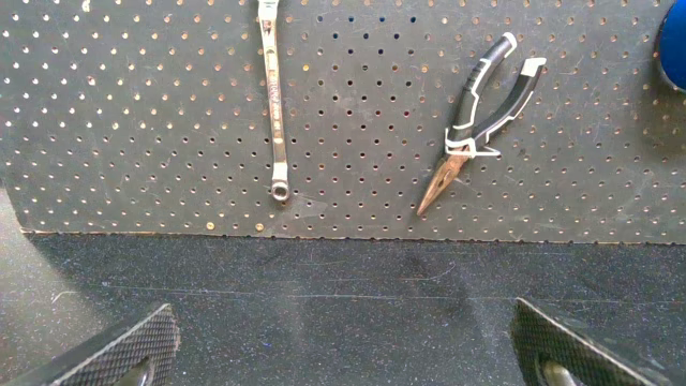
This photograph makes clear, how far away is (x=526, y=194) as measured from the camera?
1.123 feet

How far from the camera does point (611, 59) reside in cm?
29.3

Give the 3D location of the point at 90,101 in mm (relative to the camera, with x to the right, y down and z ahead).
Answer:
(-231, -88, 325)

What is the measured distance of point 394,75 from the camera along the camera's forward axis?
0.306 m

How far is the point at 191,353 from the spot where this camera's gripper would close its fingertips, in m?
0.206

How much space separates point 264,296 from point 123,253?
0.538ft

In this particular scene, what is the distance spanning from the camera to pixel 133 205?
366 mm

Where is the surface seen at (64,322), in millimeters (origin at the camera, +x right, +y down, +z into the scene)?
(-218, 103, 277)

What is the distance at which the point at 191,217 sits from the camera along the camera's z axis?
0.369m

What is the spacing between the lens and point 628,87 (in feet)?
0.987

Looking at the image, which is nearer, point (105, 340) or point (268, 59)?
point (105, 340)

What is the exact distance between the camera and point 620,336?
0.268m

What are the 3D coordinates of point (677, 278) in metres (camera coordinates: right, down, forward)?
(0.319, 0.078, 0.321)

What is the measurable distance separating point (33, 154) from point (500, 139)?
45.9 centimetres

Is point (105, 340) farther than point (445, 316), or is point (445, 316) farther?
point (445, 316)

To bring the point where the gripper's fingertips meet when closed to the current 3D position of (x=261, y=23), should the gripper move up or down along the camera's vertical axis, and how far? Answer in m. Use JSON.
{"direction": "up", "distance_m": 0.172}

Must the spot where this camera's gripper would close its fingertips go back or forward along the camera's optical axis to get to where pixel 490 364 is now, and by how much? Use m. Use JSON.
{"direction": "forward", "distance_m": 0.150}

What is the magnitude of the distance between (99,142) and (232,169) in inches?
5.25

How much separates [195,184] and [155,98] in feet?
0.295

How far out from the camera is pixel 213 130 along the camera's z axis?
332 mm

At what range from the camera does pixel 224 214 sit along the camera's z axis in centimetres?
36.7

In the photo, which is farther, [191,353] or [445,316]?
[445,316]

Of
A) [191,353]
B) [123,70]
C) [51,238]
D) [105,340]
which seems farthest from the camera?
[51,238]

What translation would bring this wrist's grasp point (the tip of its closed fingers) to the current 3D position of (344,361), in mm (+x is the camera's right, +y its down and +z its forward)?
(6, 85, 152)

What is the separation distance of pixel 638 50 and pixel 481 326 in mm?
265

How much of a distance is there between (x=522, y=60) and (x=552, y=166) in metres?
0.106

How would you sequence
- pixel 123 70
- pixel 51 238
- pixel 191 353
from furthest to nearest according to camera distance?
pixel 51 238 > pixel 123 70 > pixel 191 353
